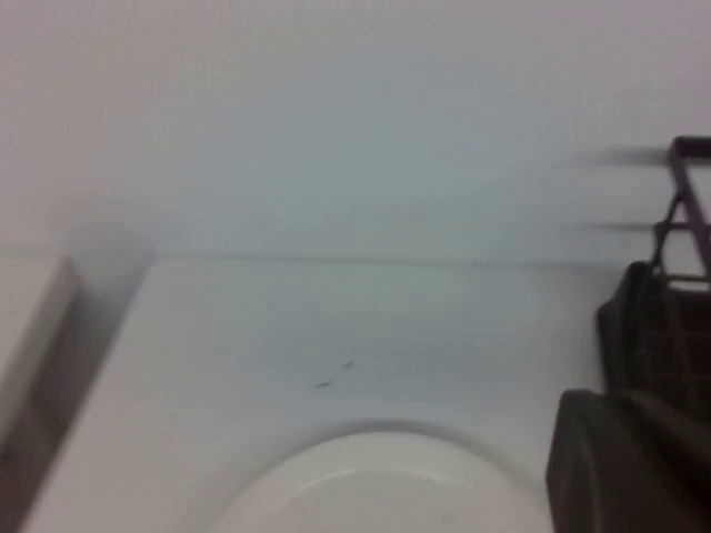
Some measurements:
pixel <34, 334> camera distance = 45.2 cm
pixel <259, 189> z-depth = 43.3 cm
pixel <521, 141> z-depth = 38.8 cm
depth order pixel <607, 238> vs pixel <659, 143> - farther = pixel <607, 238>
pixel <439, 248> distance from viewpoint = 46.3 cm
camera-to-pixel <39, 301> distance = 46.9 cm
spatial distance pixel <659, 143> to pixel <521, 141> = 7.6 cm
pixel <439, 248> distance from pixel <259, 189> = 12.9 cm
